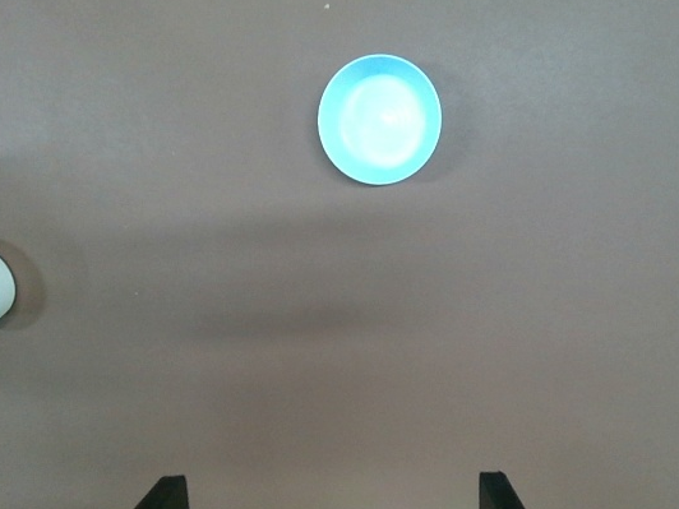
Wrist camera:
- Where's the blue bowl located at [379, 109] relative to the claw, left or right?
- From what I can see, right.
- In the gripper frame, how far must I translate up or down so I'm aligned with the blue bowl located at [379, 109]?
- Shift 0.218 meters up.
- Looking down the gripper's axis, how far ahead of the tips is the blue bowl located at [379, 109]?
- Approximately 0.375 meters.
